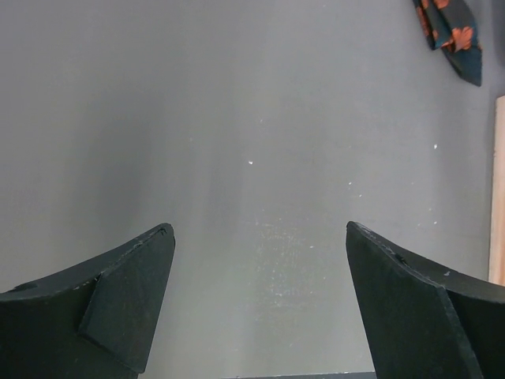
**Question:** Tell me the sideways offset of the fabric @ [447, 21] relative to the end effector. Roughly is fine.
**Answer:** Approximately 25 centimetres to the right.

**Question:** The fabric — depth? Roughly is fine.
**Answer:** Looks like 41 centimetres.

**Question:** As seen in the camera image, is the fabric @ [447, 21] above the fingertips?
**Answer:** Yes.

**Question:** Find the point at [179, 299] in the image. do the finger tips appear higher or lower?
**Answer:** The finger tips are higher in the image.

